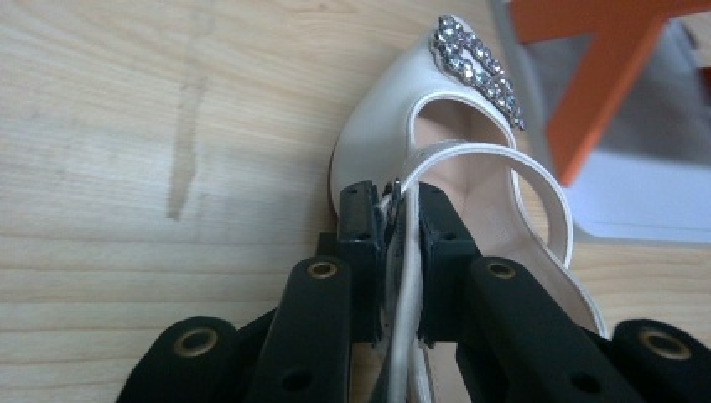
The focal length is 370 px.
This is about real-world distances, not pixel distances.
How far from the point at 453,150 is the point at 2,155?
155 millimetres

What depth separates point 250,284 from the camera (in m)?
0.14

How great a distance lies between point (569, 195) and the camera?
21.5 centimetres

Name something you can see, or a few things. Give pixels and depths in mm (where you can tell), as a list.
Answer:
- crystal buckle [478, 57]
- orange rack leg [604, 76]: 189 mm

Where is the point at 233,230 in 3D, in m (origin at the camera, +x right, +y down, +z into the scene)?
(-0.049, 0.012, 0.148)

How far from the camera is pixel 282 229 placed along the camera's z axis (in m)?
0.15

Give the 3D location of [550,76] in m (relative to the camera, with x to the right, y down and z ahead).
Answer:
(0.136, -0.088, 0.252)

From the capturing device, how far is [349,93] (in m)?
0.20

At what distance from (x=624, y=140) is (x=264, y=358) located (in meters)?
0.30

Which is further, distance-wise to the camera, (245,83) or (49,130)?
(245,83)

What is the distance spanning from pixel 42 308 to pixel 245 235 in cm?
6.8

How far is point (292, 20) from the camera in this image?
201mm

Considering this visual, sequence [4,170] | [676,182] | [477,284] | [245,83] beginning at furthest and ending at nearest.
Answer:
[676,182] → [245,83] → [4,170] → [477,284]

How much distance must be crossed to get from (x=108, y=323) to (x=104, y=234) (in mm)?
31

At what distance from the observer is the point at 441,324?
0.08m

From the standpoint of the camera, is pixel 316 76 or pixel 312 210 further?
pixel 316 76

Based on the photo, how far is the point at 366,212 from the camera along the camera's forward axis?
9.2cm

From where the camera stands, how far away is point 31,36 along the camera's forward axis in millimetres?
148
